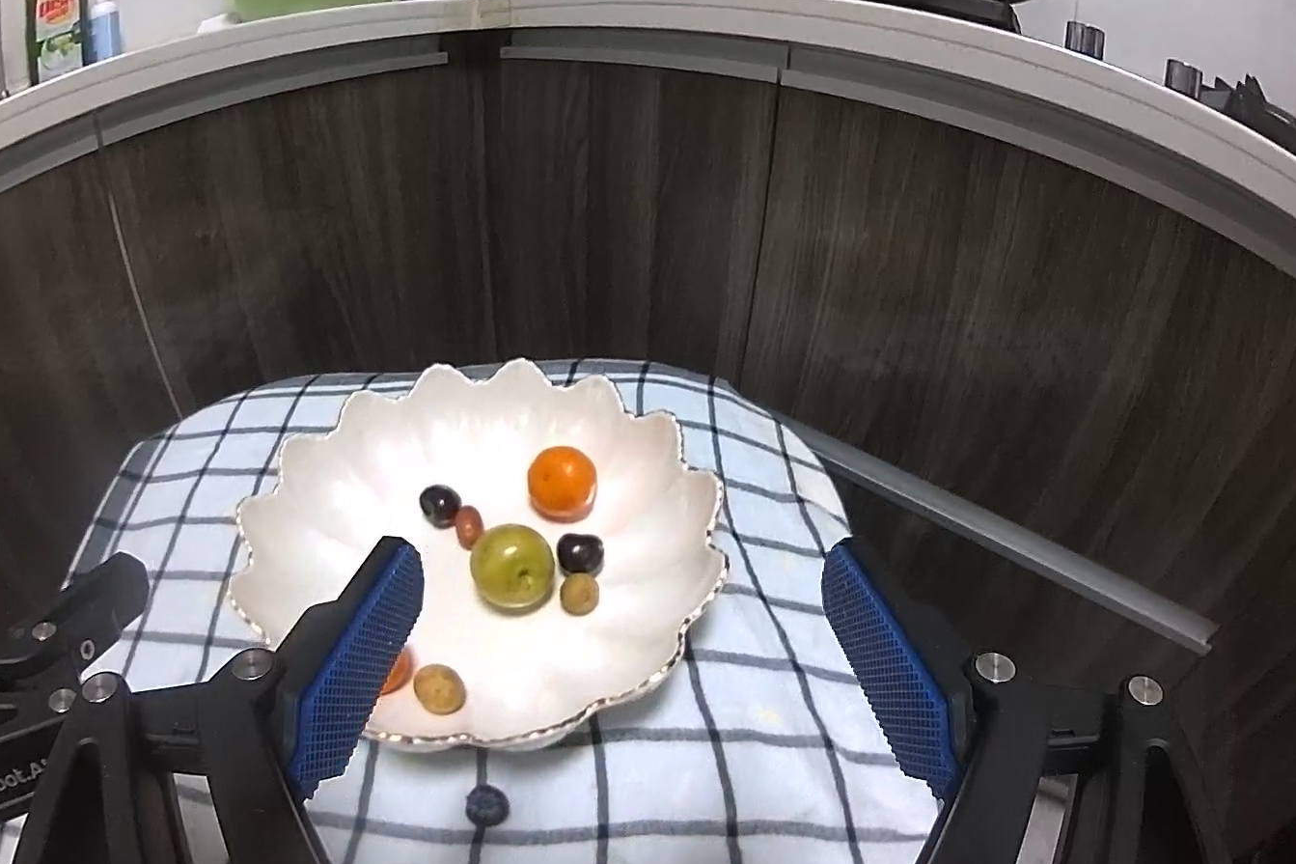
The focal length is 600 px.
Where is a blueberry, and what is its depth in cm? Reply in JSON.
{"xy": [487, 806], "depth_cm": 22.0}
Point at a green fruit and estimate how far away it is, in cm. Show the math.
Position in the image: (509, 562)
Endpoints: (470, 568), (555, 568)
Size in pixels = 555 - 470 = 85 px
Actual size ≈ 4.7 cm
Distance from the camera = focal length × actual size / size in pixels = 600 × 4.7 / 85 = 33.2 cm
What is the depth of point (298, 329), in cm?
58.8
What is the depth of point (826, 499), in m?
0.41
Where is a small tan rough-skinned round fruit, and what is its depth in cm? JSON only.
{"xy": [439, 688], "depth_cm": 25.7}
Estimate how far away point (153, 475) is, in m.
0.39
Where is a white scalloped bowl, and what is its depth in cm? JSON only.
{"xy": [541, 671], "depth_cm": 29.3}
